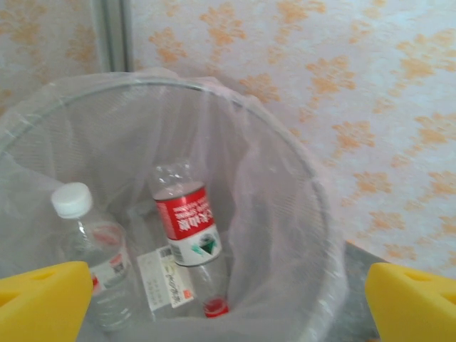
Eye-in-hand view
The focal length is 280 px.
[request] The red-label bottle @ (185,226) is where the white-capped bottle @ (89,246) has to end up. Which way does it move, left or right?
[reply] Right.
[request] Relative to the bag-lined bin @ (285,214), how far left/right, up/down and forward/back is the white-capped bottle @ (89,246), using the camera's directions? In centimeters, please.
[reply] 19.0 cm left; 3.4 cm down; 1.2 cm forward.
